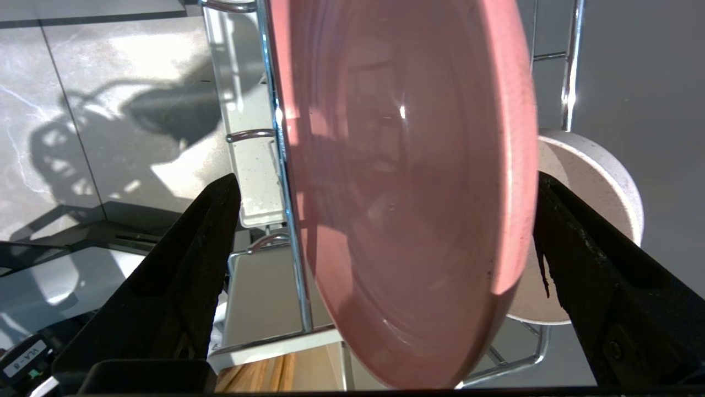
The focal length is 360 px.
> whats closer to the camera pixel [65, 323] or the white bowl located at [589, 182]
The white bowl located at [589, 182]
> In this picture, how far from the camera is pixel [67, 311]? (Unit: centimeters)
49.9 cm
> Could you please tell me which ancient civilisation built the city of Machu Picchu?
Machu Picchu was built by the Inca civilisation.
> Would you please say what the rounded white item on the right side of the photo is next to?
The large pink dish
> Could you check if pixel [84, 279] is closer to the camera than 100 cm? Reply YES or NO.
YES
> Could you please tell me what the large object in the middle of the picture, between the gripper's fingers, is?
A pink dish
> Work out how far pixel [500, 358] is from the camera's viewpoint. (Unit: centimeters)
27.2 cm
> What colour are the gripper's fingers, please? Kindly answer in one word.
Black
